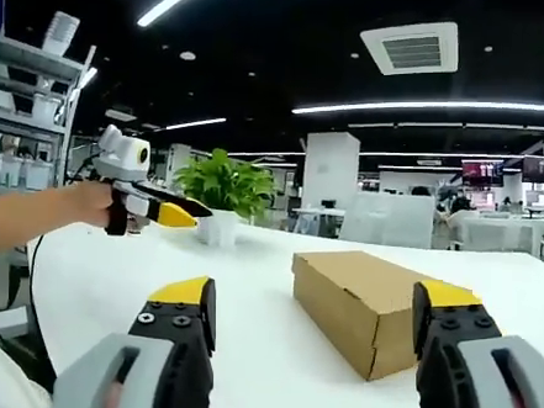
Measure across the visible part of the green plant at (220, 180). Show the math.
True size ≈ 30.7 cm
Endpoints: (188, 166), (266, 201)
Apparent size = √((266 - 188)² + (201 - 166)²) = 85 px
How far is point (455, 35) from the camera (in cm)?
190.8
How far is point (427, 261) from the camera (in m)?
0.79
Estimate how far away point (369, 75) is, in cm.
323.9
